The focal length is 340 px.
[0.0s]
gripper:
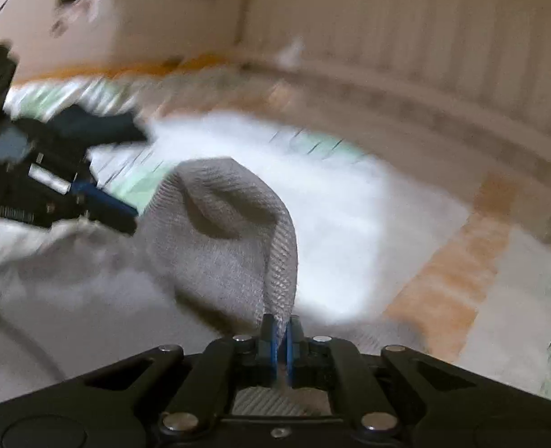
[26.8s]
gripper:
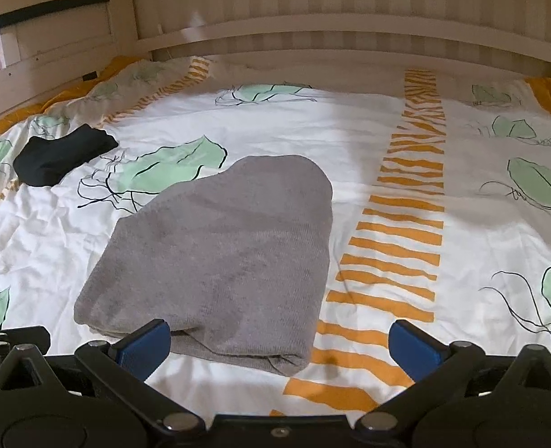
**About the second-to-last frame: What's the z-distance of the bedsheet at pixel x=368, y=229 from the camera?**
20 in

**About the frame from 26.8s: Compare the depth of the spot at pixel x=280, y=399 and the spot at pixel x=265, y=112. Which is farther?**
the spot at pixel x=265, y=112

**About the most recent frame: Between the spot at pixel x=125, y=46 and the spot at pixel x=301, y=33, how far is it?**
33 in

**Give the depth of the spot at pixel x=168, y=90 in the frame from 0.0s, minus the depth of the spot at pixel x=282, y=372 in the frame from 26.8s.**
31 in

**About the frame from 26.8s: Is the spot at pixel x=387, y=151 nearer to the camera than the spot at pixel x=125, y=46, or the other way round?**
the spot at pixel x=387, y=151

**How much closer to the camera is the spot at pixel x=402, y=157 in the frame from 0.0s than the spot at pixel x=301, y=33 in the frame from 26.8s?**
11 in

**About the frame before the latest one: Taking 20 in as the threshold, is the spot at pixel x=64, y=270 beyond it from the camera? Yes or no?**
no

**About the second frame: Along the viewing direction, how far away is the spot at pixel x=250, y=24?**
46 in

